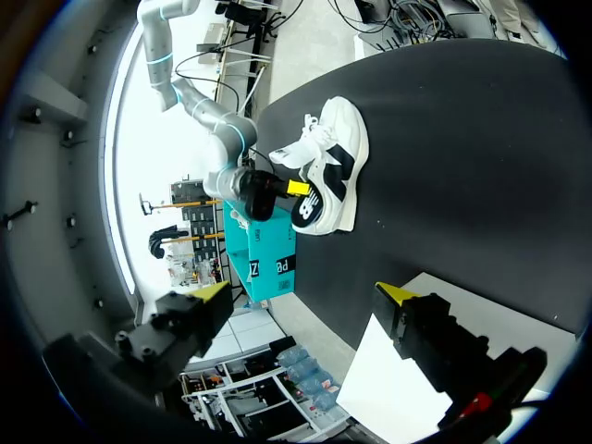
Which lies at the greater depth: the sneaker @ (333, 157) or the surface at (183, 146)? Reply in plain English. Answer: Checking the sneaker @ (333, 157) against the surface at (183, 146), the farther from the camera turns out to be the surface at (183, 146).
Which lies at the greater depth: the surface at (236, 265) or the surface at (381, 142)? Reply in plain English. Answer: Checking the surface at (236, 265) against the surface at (381, 142), the farther from the camera turns out to be the surface at (236, 265).
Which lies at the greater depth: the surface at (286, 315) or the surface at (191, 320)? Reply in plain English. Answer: Checking the surface at (286, 315) against the surface at (191, 320), the farther from the camera turns out to be the surface at (286, 315).
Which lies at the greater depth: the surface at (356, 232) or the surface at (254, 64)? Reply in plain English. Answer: Checking the surface at (356, 232) against the surface at (254, 64), the farther from the camera turns out to be the surface at (254, 64).
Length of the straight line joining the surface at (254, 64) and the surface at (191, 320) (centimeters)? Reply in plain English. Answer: The Euclidean distance from the surface at (254, 64) to the surface at (191, 320) measures 403.1 cm.
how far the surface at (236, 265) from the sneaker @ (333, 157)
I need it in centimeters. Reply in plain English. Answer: The sneaker @ (333, 157) lies at a distance from the surface at (236, 265) of about 65.7 cm.
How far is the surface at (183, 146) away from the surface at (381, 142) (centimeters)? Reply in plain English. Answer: Taking depth into account, the surface at (183, 146) and the surface at (381, 142) are 323.9 cm apart.
